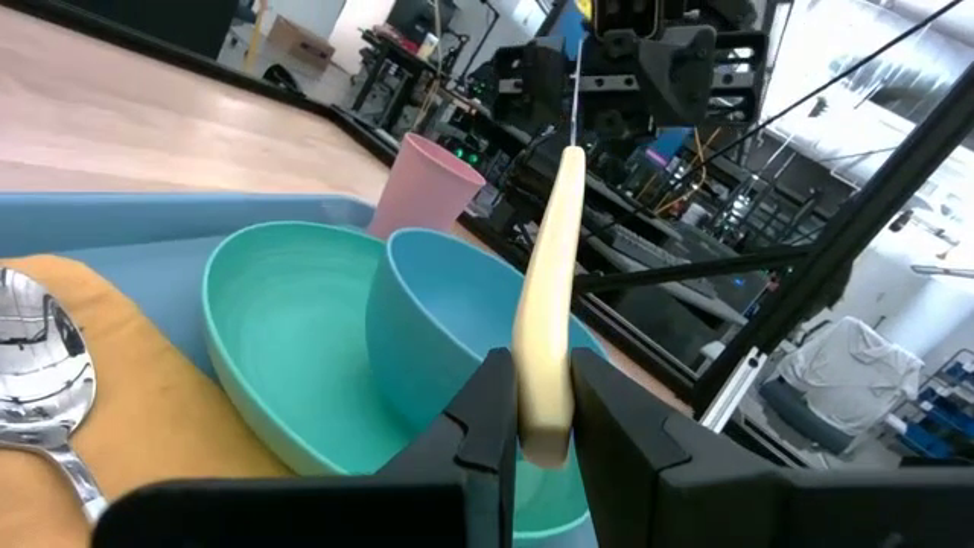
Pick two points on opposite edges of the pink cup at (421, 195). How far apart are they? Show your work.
Real size ≈ 6.9 cm
Opposite edges: (386, 181), (461, 211)
Size in pixels = sqrt((461 - 386)^2 + (211 - 181)^2) = 81 px
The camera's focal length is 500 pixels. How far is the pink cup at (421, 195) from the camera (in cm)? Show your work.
Distance from the camera = focal length * real size / size in pixels = 500 * 6.9 / 81 = 42.6 cm
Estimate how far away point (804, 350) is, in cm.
289.5
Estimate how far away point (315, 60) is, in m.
5.08
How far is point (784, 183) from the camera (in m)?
4.16
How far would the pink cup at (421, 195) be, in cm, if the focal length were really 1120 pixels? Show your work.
Distance from the camera = focal length * real size / size in pixels = 1120 * 6.9 / 81 = 95.4 cm
